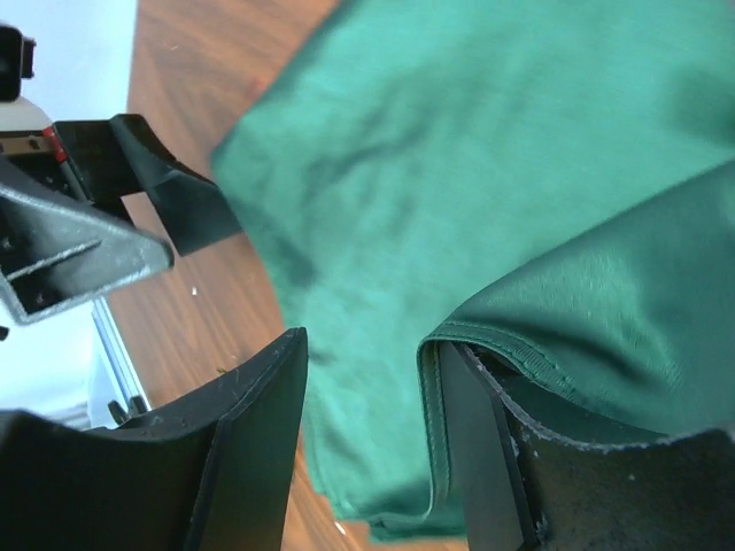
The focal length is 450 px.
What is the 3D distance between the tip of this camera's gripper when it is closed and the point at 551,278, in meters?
0.06

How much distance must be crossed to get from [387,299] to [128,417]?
48.4 centimetres

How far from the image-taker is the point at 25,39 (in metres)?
0.25

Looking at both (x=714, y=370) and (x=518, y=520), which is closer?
(x=518, y=520)

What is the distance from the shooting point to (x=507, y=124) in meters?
0.17

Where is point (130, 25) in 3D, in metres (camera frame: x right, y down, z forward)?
(-0.244, -0.255, 0.442)

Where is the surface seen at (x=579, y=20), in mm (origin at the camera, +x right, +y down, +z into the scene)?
(66, -85, 144)

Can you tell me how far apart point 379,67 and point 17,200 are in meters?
0.17

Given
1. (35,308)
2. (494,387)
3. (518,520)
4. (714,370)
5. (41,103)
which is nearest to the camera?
(518,520)

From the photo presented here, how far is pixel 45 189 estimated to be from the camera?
21.2 cm

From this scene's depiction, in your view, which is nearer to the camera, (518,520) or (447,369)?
(518,520)

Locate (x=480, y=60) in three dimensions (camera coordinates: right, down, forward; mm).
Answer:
(39, -84, 169)

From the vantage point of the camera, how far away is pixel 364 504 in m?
0.24

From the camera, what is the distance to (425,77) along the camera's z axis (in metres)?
0.19

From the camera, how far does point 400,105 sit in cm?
19.9

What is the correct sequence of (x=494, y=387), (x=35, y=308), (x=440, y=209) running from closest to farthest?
(x=494, y=387) < (x=440, y=209) < (x=35, y=308)

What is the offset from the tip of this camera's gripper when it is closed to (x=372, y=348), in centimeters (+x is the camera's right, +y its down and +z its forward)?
(-0.1, 1.6, 8.3)

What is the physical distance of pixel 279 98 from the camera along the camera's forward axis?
10.09 inches

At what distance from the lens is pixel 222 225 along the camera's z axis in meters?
0.29

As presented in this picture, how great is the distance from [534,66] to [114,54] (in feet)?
1.53

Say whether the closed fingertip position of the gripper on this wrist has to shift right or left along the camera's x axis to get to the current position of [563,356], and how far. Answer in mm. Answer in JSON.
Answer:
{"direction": "right", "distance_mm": 62}

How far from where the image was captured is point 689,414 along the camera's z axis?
13.1 cm

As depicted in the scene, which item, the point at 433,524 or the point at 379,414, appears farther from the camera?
the point at 379,414

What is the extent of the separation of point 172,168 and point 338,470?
0.21 m

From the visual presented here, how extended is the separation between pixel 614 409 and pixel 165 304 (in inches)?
16.87

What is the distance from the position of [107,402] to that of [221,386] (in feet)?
2.36

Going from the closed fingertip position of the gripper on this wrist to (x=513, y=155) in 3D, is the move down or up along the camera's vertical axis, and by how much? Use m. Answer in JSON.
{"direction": "up", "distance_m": 0.065}
